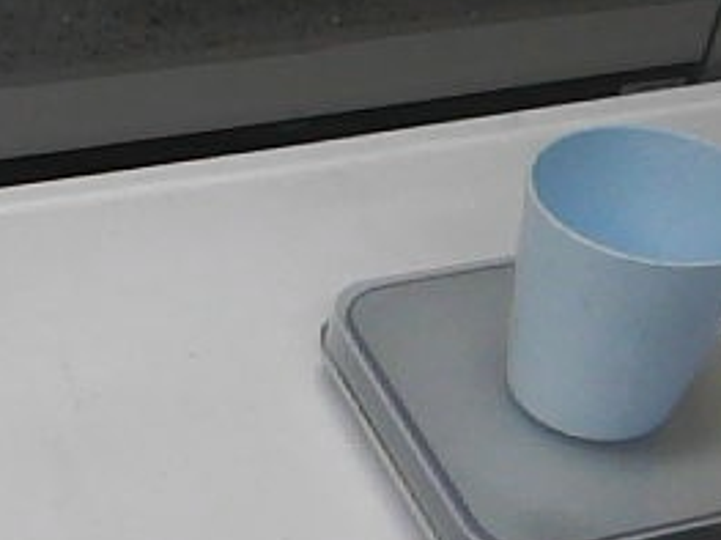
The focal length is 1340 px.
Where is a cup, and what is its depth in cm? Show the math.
Location: (648, 228)
Edges: (543, 422), (686, 136)
Size in the image = sqrt((686 - 543)**2 + (422 - 136)**2) = 320 px
Real size ~ 10.2 cm
Depth = focal length * real size / size in the image = 1340 * 10.2 / 320 = 42.7 cm
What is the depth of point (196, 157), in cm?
64.9
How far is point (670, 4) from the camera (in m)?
0.674
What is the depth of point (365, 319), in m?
0.497
